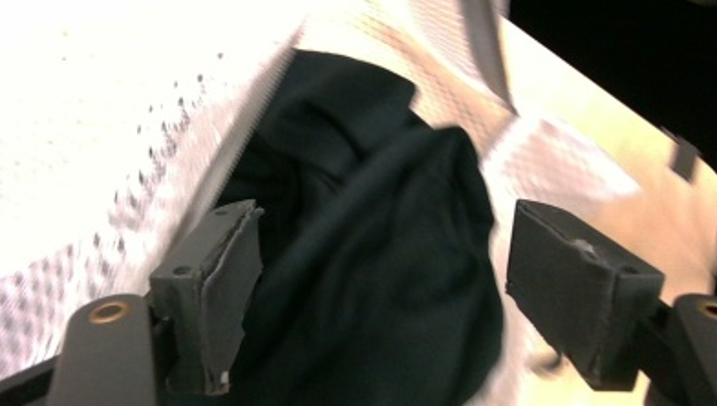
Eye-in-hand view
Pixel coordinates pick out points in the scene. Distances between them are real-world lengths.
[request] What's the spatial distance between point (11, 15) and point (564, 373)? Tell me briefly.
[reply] Approximately 0.375 m.
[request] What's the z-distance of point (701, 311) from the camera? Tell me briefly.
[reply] 0.063 m, roughly.
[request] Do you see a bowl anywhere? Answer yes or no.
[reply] no
